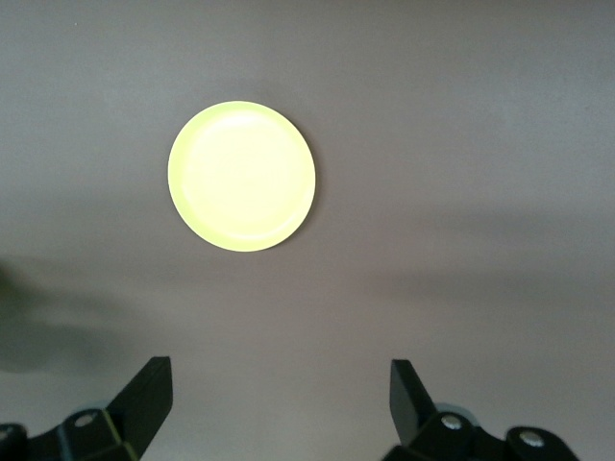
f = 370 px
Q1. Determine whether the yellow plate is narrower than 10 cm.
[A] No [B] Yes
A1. A

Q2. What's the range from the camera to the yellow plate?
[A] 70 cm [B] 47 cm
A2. B

